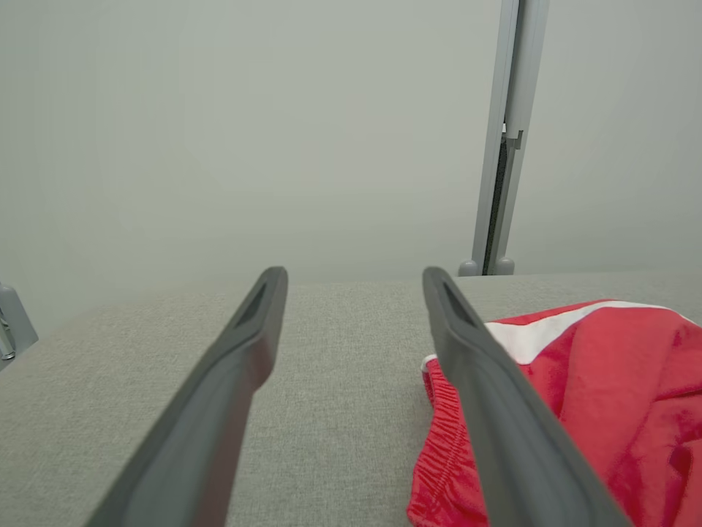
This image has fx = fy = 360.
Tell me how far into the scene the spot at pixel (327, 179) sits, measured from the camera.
about 0.698 metres
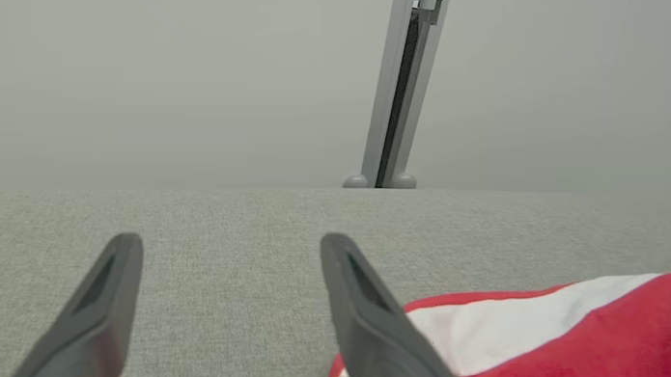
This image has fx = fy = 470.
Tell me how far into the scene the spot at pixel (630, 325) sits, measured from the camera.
about 0.255 metres
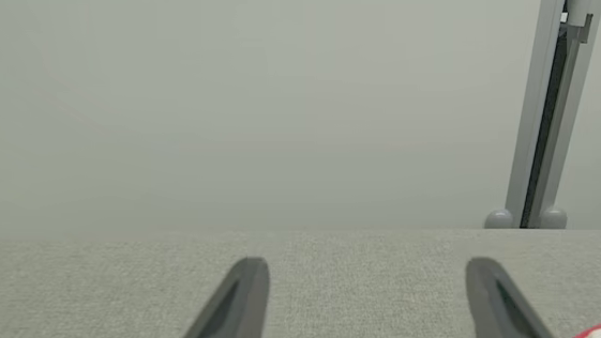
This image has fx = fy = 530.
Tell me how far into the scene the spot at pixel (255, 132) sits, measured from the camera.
about 0.719 metres
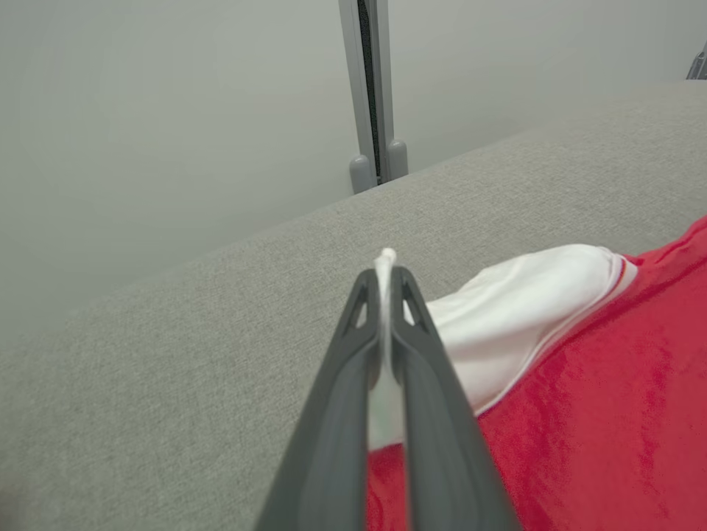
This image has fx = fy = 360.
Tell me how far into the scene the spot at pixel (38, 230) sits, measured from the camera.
about 0.531 metres
